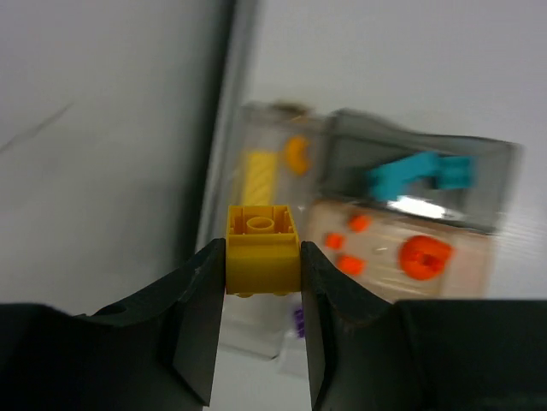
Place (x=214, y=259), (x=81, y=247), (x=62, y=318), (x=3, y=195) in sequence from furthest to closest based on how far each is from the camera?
(x=81, y=247)
(x=3, y=195)
(x=214, y=259)
(x=62, y=318)

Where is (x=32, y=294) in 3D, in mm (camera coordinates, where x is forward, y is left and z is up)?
(244, 180, -63)

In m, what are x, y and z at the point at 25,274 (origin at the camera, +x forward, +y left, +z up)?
(0.235, 0.178, -0.046)

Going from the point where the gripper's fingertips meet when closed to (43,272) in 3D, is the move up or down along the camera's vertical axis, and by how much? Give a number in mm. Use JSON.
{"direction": "down", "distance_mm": 31}

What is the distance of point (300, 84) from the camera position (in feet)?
1.179

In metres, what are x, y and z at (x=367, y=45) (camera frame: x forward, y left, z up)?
(0.351, -0.097, 0.173)

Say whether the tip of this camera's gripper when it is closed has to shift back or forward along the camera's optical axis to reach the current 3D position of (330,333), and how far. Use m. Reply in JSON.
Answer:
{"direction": "back", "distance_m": 0.084}

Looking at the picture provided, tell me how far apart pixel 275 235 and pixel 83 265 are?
0.231 meters

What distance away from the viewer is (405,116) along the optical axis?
34.8 centimetres

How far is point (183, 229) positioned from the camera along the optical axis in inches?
18.30

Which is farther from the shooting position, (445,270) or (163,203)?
(163,203)

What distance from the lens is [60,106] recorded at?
0.237 metres

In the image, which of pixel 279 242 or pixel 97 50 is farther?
pixel 97 50

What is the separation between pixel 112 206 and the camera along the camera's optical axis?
0.319m

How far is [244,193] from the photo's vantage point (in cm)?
35.2

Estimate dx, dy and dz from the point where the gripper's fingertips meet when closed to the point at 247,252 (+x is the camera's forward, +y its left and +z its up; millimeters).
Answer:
(-14, 6, -1)

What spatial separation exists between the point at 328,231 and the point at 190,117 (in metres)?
0.234

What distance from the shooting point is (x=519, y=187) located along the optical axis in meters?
0.337

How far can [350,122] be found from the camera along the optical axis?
1.051 ft

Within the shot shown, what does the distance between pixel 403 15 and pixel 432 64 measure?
5.9 cm

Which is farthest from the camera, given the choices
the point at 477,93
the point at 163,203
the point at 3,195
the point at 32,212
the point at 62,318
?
the point at 163,203

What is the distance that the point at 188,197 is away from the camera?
0.463m

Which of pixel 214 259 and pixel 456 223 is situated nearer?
pixel 214 259

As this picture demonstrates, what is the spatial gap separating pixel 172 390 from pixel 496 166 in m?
0.333

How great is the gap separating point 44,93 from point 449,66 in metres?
0.363

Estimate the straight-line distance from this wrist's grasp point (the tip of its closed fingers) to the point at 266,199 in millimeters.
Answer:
205

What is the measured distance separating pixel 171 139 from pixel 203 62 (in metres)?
0.115
